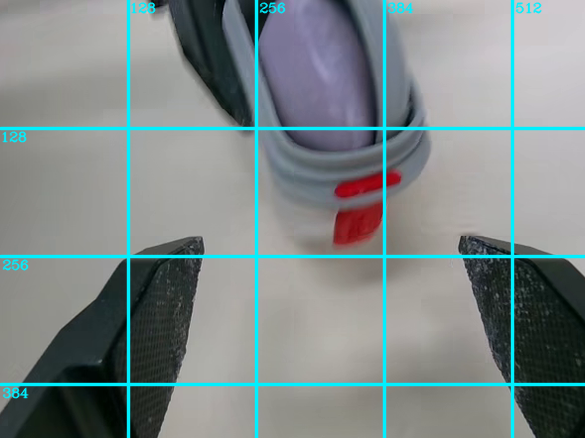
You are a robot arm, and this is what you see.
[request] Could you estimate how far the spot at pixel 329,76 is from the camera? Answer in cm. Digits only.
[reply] 10.2
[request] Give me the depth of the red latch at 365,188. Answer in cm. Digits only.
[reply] 10.8
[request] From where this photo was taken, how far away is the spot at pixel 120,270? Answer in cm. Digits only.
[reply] 7.3
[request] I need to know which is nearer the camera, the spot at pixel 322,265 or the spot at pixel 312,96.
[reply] spot at pixel 312,96
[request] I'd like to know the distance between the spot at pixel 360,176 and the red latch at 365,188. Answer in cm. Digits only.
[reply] 0.4
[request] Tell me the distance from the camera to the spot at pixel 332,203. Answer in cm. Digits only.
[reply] 11.1
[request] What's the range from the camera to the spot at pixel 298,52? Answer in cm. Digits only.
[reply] 10.5
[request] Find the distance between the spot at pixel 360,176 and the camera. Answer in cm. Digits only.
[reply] 10.7
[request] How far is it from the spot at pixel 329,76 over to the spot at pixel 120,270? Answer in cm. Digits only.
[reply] 7.0
